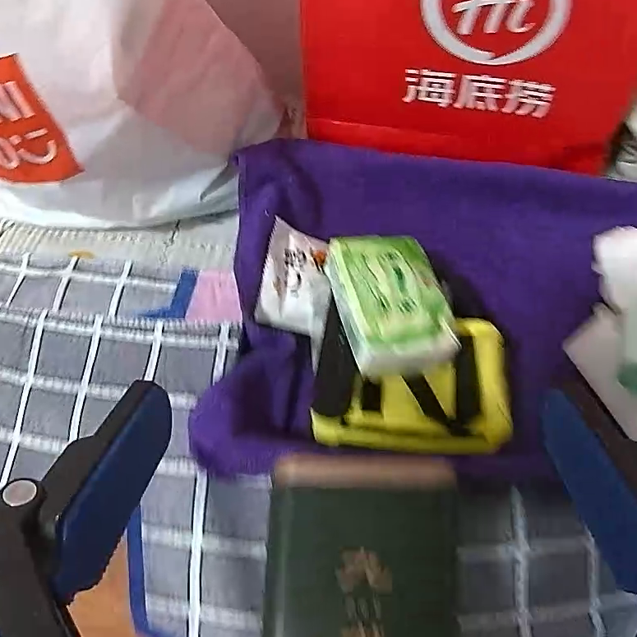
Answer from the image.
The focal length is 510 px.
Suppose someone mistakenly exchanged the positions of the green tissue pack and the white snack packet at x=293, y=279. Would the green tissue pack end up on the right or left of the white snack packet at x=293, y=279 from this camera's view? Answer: Left
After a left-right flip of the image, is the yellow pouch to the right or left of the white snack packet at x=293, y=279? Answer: Left
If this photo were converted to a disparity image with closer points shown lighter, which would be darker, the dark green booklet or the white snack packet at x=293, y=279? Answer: The white snack packet
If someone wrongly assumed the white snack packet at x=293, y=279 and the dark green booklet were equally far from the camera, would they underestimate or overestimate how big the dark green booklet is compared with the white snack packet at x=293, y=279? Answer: Overestimate
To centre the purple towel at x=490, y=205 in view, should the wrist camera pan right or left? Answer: Right
